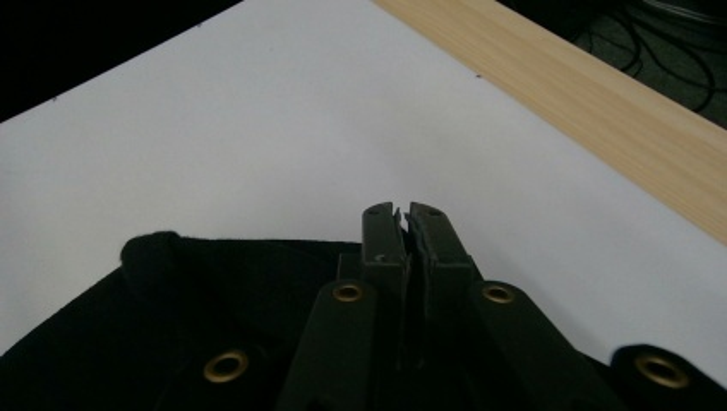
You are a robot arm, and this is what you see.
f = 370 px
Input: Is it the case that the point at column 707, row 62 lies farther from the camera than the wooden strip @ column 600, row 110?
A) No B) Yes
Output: B
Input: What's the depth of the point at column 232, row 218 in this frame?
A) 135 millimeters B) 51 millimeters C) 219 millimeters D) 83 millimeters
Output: C
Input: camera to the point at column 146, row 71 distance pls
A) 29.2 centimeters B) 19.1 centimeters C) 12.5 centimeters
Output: A
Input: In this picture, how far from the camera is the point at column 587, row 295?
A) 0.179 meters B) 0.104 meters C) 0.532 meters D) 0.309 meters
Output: A
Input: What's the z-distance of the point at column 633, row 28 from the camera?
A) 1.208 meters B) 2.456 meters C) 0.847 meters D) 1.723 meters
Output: A
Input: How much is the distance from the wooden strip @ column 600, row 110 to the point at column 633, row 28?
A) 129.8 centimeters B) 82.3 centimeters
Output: A
